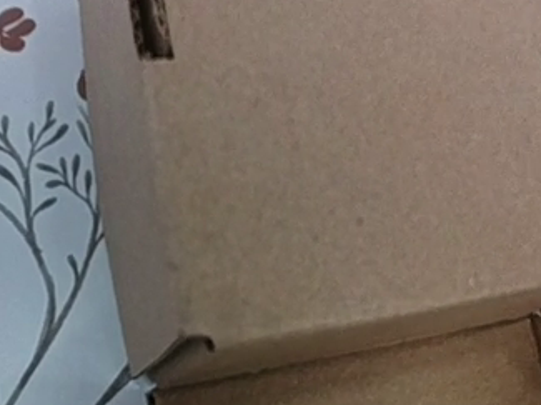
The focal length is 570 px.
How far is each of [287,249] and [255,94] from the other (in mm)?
21

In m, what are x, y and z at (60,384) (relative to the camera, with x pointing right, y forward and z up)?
(-0.043, 0.107, -0.037)

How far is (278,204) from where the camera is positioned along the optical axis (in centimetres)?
6.8

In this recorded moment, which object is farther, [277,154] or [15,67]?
[15,67]

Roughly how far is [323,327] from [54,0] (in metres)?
0.122

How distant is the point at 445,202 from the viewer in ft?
0.245

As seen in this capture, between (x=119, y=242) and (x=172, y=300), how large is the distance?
4.0cm

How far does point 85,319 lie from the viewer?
11.4 cm

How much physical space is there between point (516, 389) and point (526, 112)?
0.082 metres

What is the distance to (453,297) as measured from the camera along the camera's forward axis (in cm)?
7.0

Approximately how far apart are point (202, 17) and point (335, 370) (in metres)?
0.082

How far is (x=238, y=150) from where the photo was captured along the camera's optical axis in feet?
0.229

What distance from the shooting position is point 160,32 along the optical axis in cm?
7.3

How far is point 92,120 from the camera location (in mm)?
122

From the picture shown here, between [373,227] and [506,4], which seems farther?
[506,4]

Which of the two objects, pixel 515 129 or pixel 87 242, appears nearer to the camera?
pixel 515 129

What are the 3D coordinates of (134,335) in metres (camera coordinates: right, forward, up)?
(-0.024, 0.096, -0.024)

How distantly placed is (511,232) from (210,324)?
0.045 metres

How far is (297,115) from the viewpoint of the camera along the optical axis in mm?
73

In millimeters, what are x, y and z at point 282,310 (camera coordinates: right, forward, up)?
(1, 64, -12)

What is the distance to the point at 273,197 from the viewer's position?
0.068 metres

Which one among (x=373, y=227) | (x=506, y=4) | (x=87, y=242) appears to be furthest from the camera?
(x=87, y=242)

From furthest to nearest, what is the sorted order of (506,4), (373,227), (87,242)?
(87,242)
(506,4)
(373,227)
